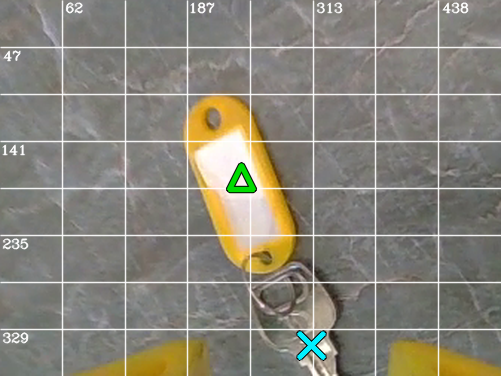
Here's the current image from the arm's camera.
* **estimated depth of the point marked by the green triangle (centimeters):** 15.1
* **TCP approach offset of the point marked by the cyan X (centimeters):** 4.4
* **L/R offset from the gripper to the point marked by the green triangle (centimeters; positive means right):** -1.5
